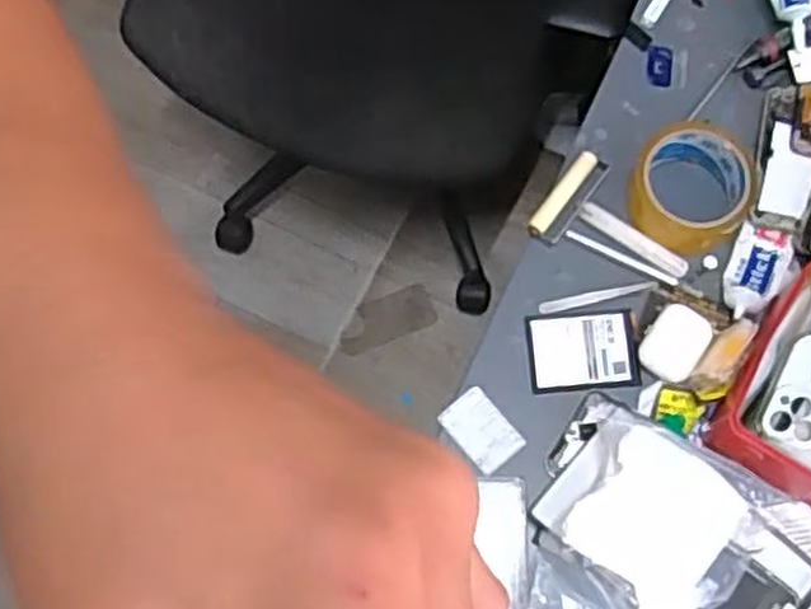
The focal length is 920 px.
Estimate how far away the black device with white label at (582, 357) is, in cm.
73.1
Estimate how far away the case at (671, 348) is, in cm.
72.4
